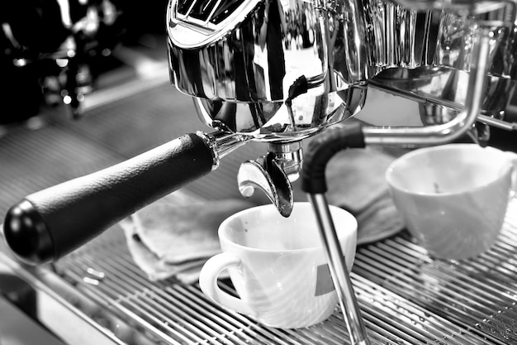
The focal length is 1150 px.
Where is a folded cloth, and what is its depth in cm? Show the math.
Location: (199, 222)
Endpoints: (130, 246), (387, 187)
Apparent span = sqrt((387 - 130)^2 + (246 - 187)^2) = 264 px
Physical span ≈ 20.3 cm
Depth = focal length * physical span / apparent span = 1150 * 20.3 / 264 = 88.4 cm
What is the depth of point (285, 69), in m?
0.654
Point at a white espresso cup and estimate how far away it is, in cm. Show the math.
Location: (278, 265)
Endpoints: (199, 280), (354, 249)
Apparent span = sqrt((354 - 199)^2 + (280 - 249)^2) = 158 px
Physical span ≈ 10.1 cm
Depth = focal length * physical span / apparent span = 1150 * 10.1 / 158 = 73.5 cm
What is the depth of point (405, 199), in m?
0.808
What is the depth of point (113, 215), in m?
0.633
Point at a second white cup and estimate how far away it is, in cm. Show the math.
Location: (453, 197)
Endpoints: (394, 198), (513, 194)
Apparent span = sqrt((513 - 394)^2 + (198 - 194)^2) = 119 px
Physical span ≈ 8.4 cm
Depth = focal length * physical span / apparent span = 1150 * 8.4 / 119 = 81.2 cm
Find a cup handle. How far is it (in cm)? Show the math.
Location: (213, 286)
Endpoints: (210, 258), (237, 312)
Apparent span = sqrt((237 - 210)^2 + (312 - 258)^2) = 60 px
Physical span ≈ 3.8 cm
Depth = focal length * physical span / apparent span = 1150 * 3.8 / 60 = 72.8 cm
